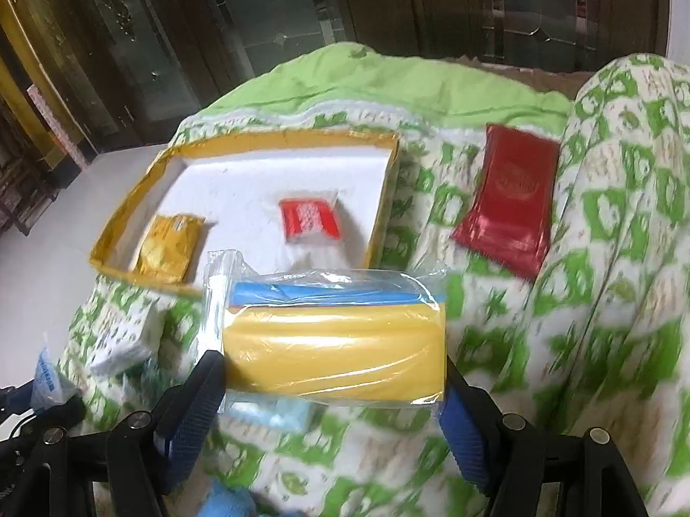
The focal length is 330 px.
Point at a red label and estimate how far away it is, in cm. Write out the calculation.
Location: (303, 216)
Opposite edges: (283, 219), (336, 219)
Span in the image = 336 - 283 = 53 px
True span: about 4.0 cm
Depth = focal length * true span / span in the image = 330 * 4.0 / 53 = 24.9 cm
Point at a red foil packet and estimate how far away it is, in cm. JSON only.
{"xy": [506, 224], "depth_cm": 22.1}
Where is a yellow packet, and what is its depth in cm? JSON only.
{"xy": [171, 238], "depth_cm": 28.9}
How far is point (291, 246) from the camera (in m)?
0.218
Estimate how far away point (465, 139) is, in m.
0.303
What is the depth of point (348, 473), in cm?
16.8
